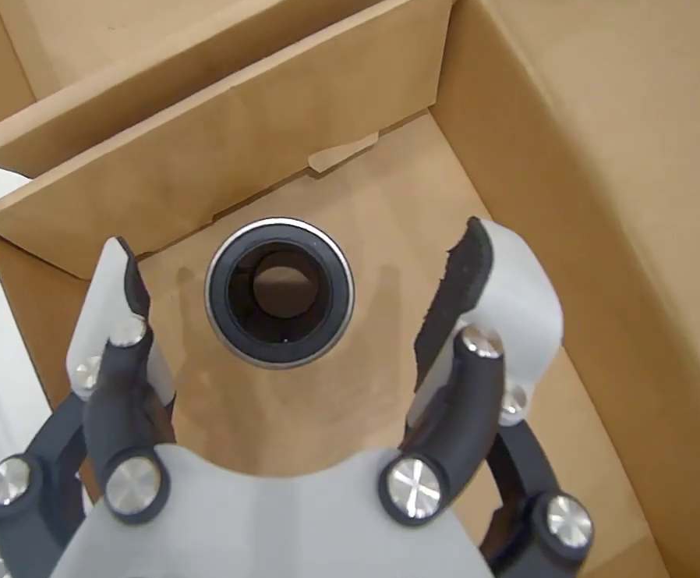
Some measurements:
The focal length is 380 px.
What's the range from the camera to the spot at [265, 423] (millimeters)? -> About 193 mm.
What's the range from the camera to the spot at [76, 232] (millimeters)? -> About 139 mm.
What's the range from the camera to the spot at [338, 177] (millimeters)? -> About 188 mm.
What's the range from the camera to the spot at [111, 338] (millimeters)? -> About 81 mm.
What's the range from the camera to the spot at [57, 36] (millimeters)? -> About 167 mm.
What's the range from the camera to the spot at [397, 252] (millimeters)? -> About 193 mm.
